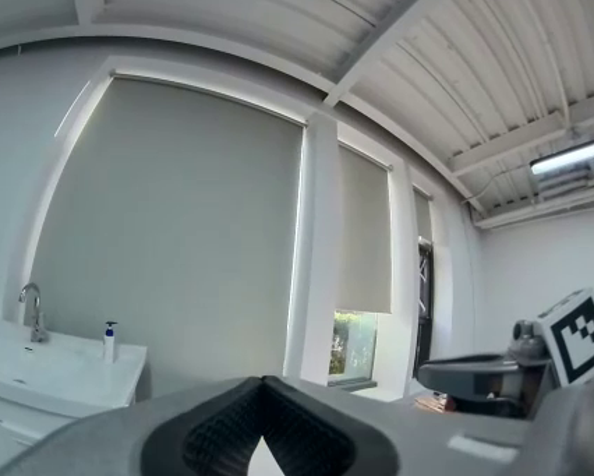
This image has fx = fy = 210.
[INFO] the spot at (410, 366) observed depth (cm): 146.9
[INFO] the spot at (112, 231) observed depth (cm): 85.3
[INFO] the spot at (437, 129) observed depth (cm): 196.5
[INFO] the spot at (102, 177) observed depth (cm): 88.3
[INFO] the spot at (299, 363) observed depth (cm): 106.1
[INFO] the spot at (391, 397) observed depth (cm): 135.9
